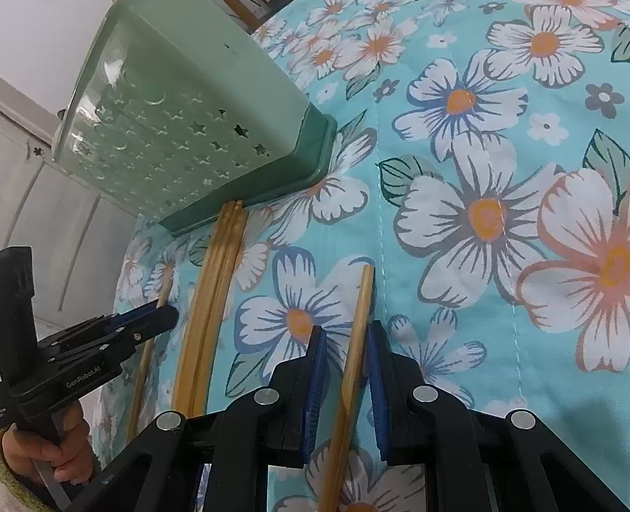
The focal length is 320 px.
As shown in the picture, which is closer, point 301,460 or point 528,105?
point 301,460

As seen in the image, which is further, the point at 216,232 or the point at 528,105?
the point at 216,232

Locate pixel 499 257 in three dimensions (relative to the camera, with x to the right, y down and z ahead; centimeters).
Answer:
(6.0, 0.0, 9.1)

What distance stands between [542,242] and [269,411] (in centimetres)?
9.6

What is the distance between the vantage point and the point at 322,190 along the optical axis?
156 millimetres

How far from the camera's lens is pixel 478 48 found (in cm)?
12.3

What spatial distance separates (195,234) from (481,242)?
200mm

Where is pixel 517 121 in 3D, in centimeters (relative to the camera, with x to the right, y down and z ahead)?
(7.9, -5.5, 9.9)

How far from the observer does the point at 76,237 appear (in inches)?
50.84

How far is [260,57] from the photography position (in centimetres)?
14.2

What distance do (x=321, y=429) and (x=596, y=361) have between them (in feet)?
0.32

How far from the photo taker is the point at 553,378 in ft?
0.22

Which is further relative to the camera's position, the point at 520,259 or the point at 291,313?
the point at 291,313

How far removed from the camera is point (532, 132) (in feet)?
0.31

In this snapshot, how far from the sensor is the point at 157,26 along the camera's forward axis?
0.306 feet

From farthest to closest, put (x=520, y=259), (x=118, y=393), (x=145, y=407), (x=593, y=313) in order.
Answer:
(x=118, y=393), (x=145, y=407), (x=520, y=259), (x=593, y=313)

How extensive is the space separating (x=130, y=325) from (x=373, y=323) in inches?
6.61

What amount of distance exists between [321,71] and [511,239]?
0.19 m

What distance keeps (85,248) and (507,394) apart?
177.3 centimetres

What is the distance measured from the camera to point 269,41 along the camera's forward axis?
0.33m

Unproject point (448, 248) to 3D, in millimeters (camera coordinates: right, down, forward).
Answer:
(47, -3, 105)

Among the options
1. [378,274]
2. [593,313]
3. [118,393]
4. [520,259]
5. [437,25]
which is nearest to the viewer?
[593,313]

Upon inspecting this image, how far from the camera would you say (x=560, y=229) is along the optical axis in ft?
0.26
